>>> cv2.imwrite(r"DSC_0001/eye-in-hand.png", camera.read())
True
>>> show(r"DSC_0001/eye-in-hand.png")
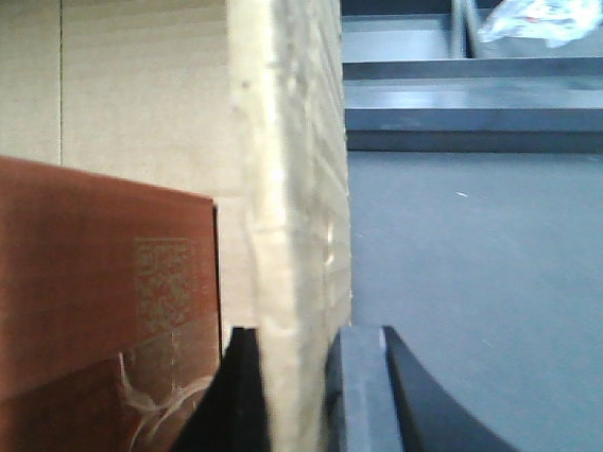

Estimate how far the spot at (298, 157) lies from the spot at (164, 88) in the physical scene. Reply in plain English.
Best guess: 0.225 metres.
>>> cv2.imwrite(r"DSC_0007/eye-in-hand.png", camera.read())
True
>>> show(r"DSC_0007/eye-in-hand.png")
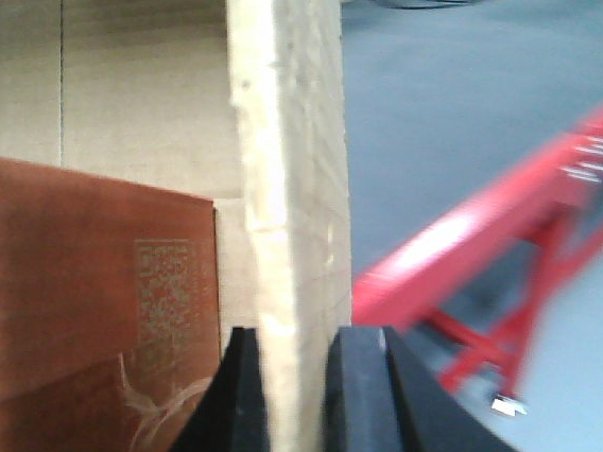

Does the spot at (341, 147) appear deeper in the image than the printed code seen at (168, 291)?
no
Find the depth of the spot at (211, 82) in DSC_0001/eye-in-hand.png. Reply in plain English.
The camera is 0.285 metres from the spot at (211, 82) in DSC_0001/eye-in-hand.png.
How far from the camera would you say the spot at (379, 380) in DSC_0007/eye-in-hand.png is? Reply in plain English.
Maybe 0.092 metres.
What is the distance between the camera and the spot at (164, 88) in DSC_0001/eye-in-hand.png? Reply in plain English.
Depth: 0.288 metres.
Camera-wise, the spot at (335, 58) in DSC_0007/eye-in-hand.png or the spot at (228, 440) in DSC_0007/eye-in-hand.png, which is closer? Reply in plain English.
The spot at (228, 440) in DSC_0007/eye-in-hand.png, it seems.
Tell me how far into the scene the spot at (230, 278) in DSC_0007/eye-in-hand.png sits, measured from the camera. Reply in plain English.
The depth is 0.271 metres.
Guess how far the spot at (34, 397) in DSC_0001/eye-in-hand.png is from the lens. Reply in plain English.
Maybe 0.149 metres.
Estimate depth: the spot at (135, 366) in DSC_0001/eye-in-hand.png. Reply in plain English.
Somewhere near 0.211 metres.
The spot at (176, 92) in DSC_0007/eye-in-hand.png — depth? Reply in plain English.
That's 0.282 metres.
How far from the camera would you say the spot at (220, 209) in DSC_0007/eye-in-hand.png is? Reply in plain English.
I'd say 0.277 metres.
